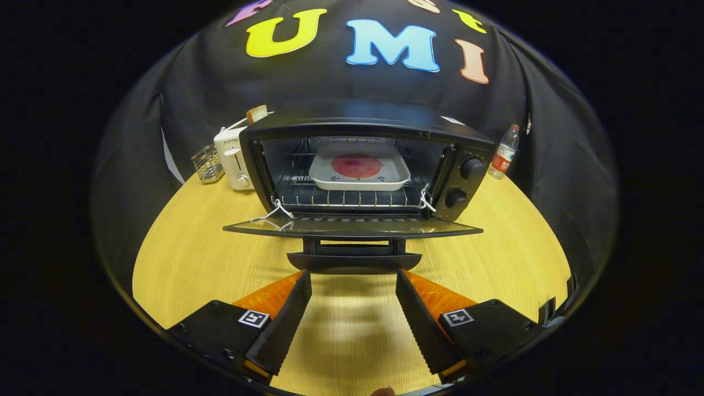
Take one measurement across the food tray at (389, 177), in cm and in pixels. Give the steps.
True span ≈ 15.3 cm
Edges: (311, 165), (407, 167)
Apparent span = sqrt((407 - 311)^2 + (167 - 165)^2) = 96 px
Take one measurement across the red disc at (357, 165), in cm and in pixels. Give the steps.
True span ≈ 7.8 cm
Edges: (332, 165), (381, 165)
Apparent span = 381 - 332 = 49 px
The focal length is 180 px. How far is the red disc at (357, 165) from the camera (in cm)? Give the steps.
Distance = focal length * true span / apparent span = 180 * 7.8 / 49 = 28.7 cm
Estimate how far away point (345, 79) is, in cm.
48.1
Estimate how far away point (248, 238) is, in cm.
23.7
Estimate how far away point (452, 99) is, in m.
0.528
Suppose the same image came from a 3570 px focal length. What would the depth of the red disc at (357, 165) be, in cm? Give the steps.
Distance = focal length * true span / apparent span = 3570 * 7.8 / 49 = 568.3 cm
